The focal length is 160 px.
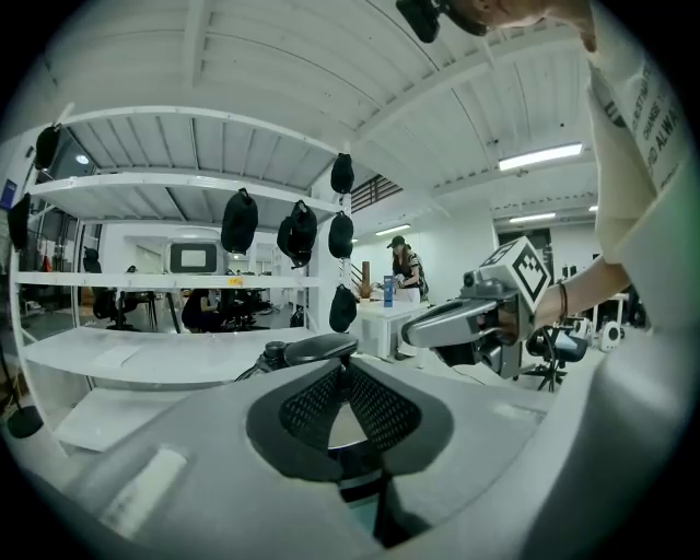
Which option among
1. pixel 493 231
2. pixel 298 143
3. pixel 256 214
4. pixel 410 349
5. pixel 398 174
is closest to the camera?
pixel 256 214

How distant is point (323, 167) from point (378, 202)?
338.2 centimetres

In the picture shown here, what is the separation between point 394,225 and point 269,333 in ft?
15.956

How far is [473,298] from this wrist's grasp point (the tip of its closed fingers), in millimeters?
171

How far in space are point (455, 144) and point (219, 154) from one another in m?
2.856

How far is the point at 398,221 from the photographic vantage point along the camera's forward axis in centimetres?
487.8

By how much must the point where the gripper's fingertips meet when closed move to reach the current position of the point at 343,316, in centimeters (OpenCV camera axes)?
(-1.8, 15.4, 74.7)

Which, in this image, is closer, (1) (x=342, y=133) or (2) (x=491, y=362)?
(2) (x=491, y=362)

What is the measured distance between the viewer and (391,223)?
505.4 cm

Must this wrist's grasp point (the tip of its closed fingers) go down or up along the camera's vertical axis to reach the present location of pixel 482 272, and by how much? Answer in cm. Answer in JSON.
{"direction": "up", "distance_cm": 5.9}

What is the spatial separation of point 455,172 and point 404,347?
311.9 centimetres

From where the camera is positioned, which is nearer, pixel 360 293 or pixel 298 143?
pixel 298 143

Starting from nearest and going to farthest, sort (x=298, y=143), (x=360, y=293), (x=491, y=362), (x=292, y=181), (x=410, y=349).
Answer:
(x=491, y=362) → (x=298, y=143) → (x=292, y=181) → (x=360, y=293) → (x=410, y=349)

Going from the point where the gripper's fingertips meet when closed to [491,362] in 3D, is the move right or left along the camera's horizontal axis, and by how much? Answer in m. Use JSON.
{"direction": "right", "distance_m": 0.164}

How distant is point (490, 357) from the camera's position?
146mm

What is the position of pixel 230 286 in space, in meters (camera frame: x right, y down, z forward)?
(-0.481, 0.036, 0.607)

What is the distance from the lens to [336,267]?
4.570 feet

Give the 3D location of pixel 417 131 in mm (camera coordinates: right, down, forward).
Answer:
(945, -1931, 1663)

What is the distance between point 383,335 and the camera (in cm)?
126.2

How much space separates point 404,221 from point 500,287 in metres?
5.271

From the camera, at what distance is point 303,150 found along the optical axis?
91.2cm

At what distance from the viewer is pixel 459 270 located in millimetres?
3680

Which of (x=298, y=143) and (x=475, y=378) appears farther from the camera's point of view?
(x=475, y=378)

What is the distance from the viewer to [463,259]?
363.2 centimetres

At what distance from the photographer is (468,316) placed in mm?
135

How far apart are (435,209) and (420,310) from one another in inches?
138.17

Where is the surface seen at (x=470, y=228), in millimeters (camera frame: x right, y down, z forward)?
(3153, -1249, 3499)
